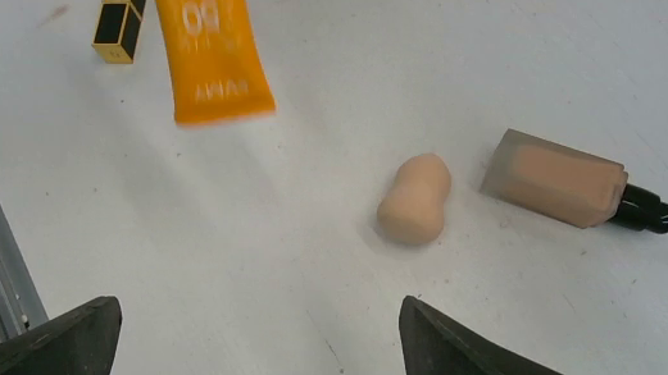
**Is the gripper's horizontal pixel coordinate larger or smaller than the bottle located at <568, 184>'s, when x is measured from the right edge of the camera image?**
larger

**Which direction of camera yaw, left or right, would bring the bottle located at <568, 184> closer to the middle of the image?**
right

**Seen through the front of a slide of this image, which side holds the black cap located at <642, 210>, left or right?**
right

